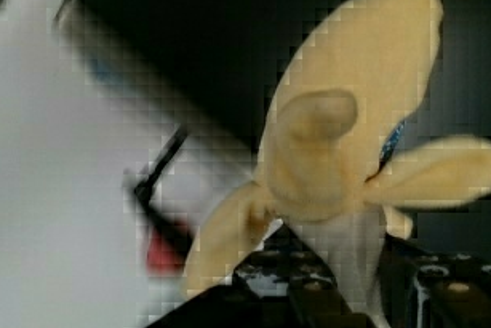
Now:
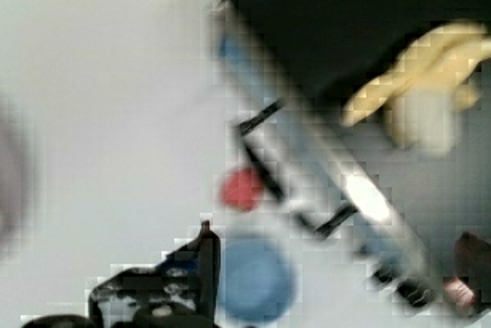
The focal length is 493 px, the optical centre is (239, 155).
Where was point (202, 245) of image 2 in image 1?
on the gripper
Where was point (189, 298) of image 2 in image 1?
on the gripper
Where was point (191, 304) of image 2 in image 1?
on the gripper
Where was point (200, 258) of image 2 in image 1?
on the gripper
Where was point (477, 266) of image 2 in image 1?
on the gripper
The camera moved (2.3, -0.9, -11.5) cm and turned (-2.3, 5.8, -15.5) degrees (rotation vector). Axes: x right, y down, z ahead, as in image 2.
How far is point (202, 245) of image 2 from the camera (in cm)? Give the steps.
In image 1: it moves with the camera, so can't triangulate
Estimated depth ≈ 14.0 cm
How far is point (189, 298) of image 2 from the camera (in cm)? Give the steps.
In image 1: it moves with the camera, so can't triangulate
Estimated depth ≈ 11.2 cm
